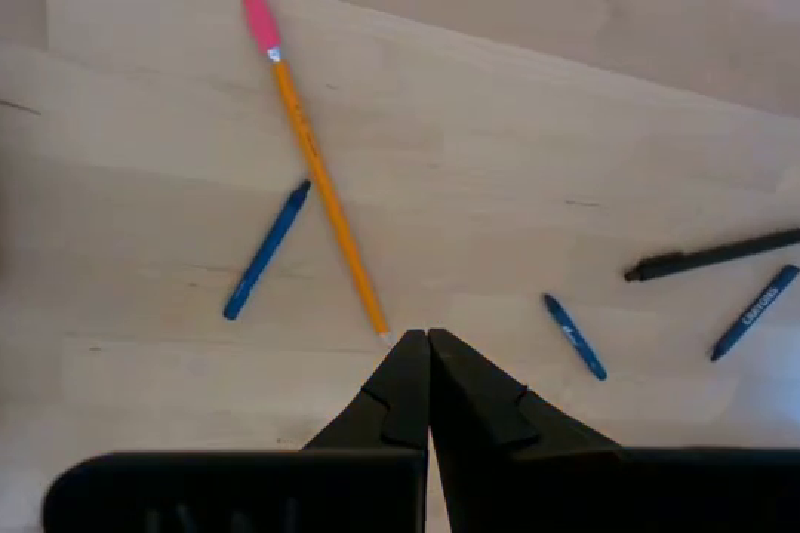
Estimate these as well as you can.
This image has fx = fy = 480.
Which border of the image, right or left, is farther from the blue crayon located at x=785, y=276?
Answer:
left
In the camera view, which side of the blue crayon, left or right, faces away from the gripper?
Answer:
right
